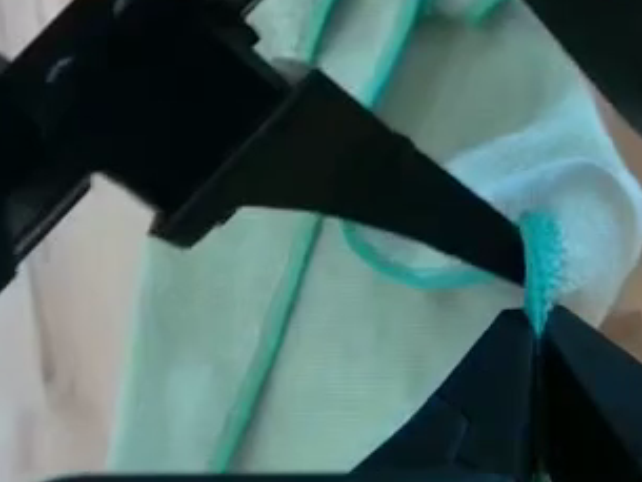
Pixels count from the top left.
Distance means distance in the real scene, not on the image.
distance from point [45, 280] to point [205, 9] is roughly 276 mm
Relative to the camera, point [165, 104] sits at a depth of 91 mm.
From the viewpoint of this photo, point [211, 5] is 96 mm away.
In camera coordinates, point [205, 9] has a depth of 91 mm.
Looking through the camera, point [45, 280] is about 342 mm away.
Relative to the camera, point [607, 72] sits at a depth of 123 mm.
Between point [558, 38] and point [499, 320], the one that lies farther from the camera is point [558, 38].
